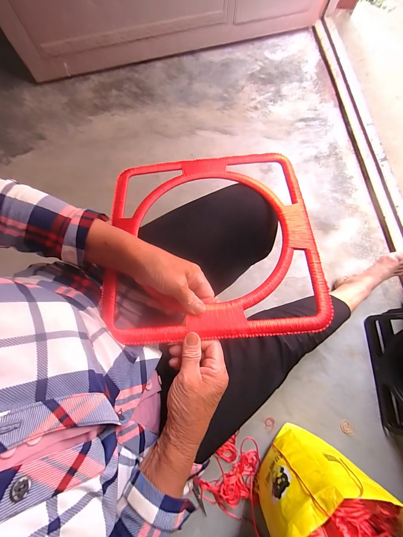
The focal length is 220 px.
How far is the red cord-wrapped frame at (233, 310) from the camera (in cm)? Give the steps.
Edges: (100, 303), (332, 303)
Real size ≈ 38.1 cm
Size in pixels = 332 - 100 = 232 px
Depth = focal length × real size / size in pixels = 220 × 38.1 / 232 = 36.1 cm
